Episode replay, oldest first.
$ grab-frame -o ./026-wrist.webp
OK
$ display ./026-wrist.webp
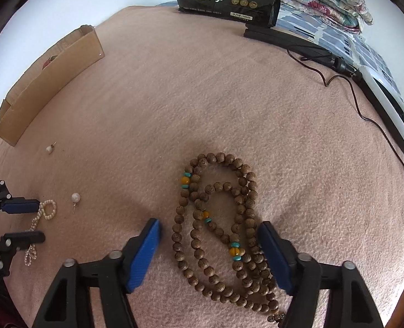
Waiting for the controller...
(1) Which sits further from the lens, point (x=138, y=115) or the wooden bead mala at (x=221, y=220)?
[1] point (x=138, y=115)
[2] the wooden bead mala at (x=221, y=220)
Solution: 1
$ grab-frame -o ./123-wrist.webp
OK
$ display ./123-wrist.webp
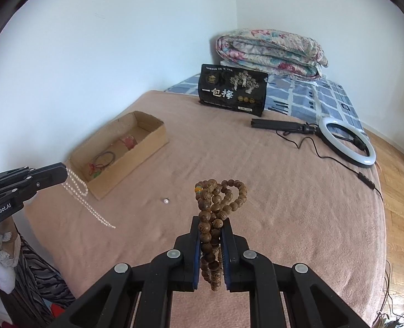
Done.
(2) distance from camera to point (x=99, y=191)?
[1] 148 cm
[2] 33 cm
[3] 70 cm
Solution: 2
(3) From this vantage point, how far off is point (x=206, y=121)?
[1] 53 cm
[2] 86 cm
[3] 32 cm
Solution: 1
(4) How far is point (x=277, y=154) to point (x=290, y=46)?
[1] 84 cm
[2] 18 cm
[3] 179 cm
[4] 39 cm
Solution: 1
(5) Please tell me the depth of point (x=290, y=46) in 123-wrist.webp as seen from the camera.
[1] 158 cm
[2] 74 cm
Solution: 2
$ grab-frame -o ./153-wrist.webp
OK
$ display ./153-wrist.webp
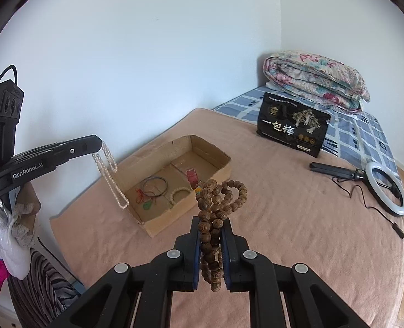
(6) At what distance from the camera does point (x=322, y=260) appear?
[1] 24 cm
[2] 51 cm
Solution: 1
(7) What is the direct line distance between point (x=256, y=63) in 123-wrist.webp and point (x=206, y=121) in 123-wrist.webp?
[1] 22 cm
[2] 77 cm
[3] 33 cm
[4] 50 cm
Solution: 2
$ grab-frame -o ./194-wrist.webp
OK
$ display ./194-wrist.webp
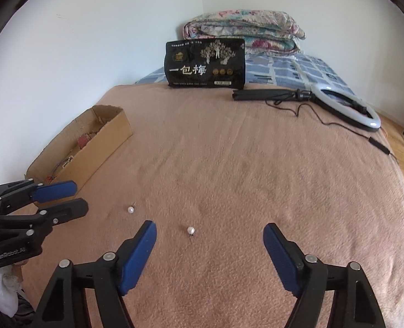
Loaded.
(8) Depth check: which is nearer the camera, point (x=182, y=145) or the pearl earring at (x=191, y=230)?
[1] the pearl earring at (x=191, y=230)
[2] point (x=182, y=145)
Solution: 1
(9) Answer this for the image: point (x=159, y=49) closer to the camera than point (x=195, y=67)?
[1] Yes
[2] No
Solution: 2
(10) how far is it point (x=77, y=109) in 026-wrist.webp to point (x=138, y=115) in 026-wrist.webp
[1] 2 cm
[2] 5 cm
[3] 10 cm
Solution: 3
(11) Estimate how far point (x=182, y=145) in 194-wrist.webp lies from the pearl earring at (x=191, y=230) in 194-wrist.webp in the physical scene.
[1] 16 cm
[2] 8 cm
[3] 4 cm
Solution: 1
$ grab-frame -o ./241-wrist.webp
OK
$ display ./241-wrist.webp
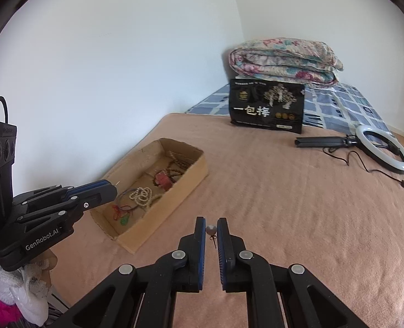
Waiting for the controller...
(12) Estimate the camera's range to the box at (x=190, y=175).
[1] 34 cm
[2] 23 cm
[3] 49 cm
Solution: 1
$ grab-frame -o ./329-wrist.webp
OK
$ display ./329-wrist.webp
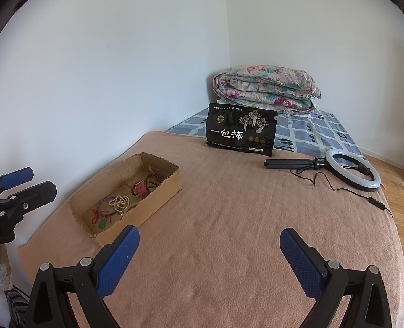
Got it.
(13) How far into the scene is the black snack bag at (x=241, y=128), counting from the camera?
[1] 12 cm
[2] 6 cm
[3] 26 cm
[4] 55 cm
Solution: 4
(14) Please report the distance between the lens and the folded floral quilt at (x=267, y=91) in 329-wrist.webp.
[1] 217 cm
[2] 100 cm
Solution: 2
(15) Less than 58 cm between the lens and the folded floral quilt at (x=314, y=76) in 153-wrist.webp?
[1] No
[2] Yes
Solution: 1
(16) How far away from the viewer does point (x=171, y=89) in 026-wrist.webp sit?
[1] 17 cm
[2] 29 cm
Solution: 1
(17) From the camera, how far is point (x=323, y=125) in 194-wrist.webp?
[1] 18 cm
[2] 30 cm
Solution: 2
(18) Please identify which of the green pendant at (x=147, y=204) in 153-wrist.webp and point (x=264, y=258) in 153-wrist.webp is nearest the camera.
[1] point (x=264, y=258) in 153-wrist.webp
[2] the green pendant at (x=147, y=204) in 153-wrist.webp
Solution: 1
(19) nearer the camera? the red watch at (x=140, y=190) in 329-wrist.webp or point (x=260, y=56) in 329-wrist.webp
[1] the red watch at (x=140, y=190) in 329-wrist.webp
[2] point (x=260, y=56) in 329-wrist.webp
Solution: 1
